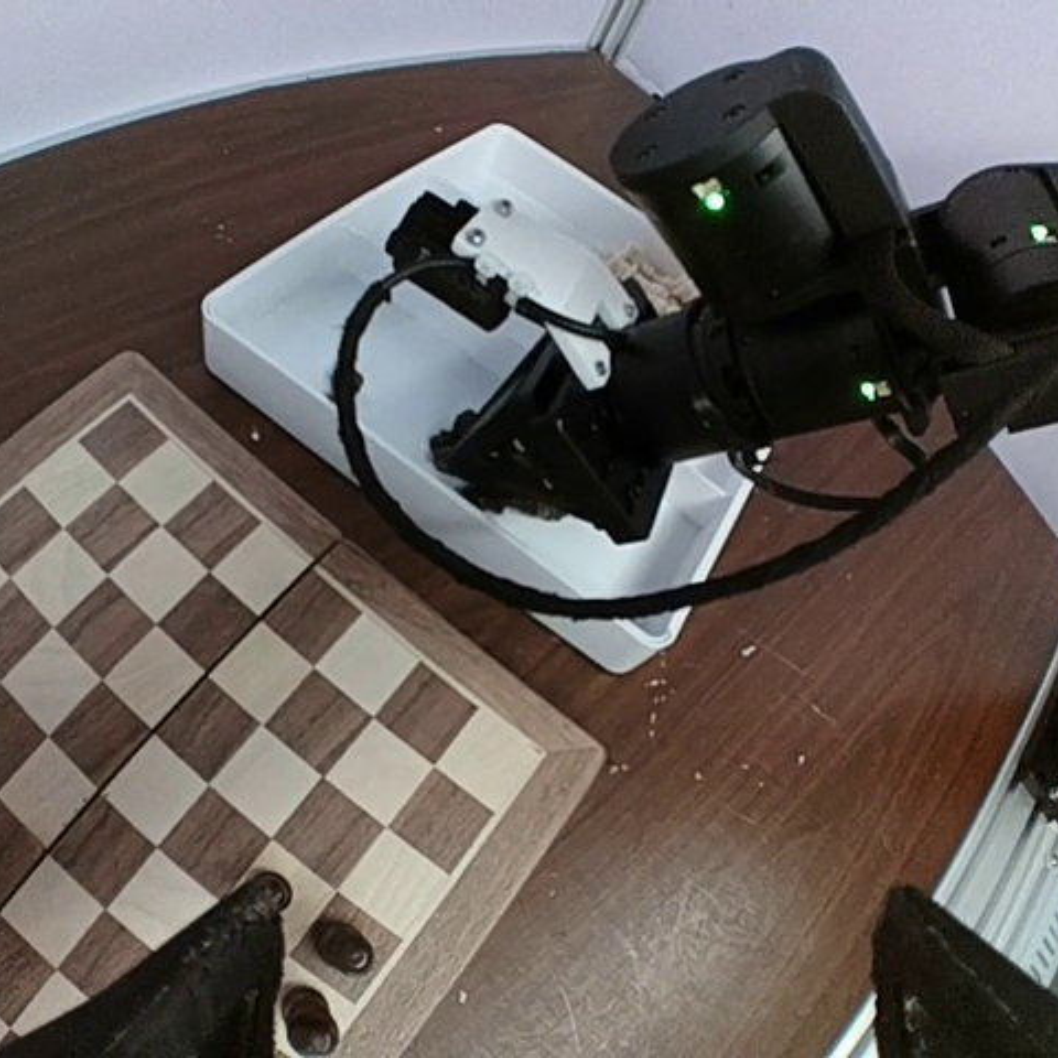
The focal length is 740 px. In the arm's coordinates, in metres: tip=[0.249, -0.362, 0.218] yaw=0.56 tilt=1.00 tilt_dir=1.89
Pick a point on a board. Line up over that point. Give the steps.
Board: at (139, 693)
Going straight down, the gripper lands at: (398, 935)
Error right in the picture ≈ -0.107 m
Error up in the picture ≈ 0.073 m
Picture right, in the arm's axes = (cos(yaw), sin(yaw)) = (cos(0.56), sin(0.56)) = (0.847, 0.531)
Picture up, in the arm's axes = (-sin(yaw), cos(yaw)) = (-0.531, 0.847)
Move = error right × picture right + error up × picture up = -0.107 × (0.847, 0.531) + 0.073 × (-0.531, 0.847) = (-0.129, 0.005) m
New position = tip + move = (0.249, -0.362) + (-0.129, 0.005) = (0.120, -0.357) m
Length of the move = √((-0.129)² + 0.005²) = 0.129 m
Lined up to begin with (within 0.02 m)? 0.129 ≥ 0.02, so no
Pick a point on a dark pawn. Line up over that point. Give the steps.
Dark pawn: at (340, 946)
Going straight down, the gripper lands at: (398, 935)
Error right in the picture ≈ -0.022 m
Error up in the picture ≈ -0.006 m
Picture right, in the arm's axes = (cos(yaw), sin(yaw)) = (cos(0.56), sin(0.56)) = (0.847, 0.531)
Picture up, in the arm's axes = (-sin(yaw), cos(yaw)) = (-0.531, 0.847)
Move = error right × picture right + error up × picture up = -0.022 × (0.847, 0.531) + (-0.006) × (-0.531, 0.847) = (-0.015, -0.017) m
New position = tip + move = (0.249, -0.362) + (-0.015, -0.017) = (0.234, -0.379) m
Length of the move = √((-0.015)² + (-0.017)²) = 0.023 m
Lined up to begin with (within 0.02 m)? 0.023 ≥ 0.02, so no
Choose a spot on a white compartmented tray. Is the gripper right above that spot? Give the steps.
White compartmented tray: at (276, 318)
Going straight down, the gripper lands at: (398, 935)
Error right in the picture ≈ -0.102 m
Error up in the picture ≈ 0.286 m
Picture right, in the arm's axes = (cos(yaw), sin(yaw)) = (cos(0.56), sin(0.56)) = (0.847, 0.531)
Picture up, in the arm's axes = (-sin(yaw), cos(yaw)) = (-0.531, 0.847)
Move = error right × picture right + error up × picture up = -0.102 × (0.847, 0.531) + 0.286 × (-0.531, 0.847) = (-0.238, 0.188) m
New position = tip + move = (0.249, -0.362) + (-0.238, 0.188) = (0.011, -0.174) m
Length of the move = √((-0.238)² + 0.188²) = 0.303 m
Lined up (within 0.02 m)? 0.303 ≥ 0.02, so no
